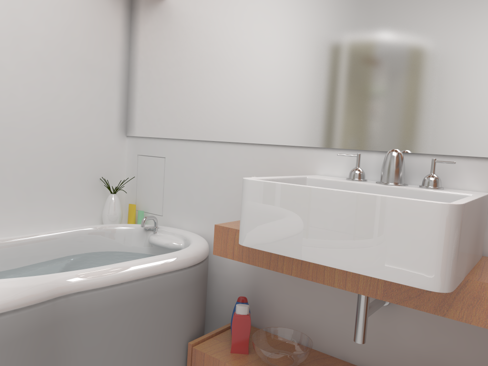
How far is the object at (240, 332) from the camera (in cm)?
176.7
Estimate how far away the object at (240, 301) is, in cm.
191.2
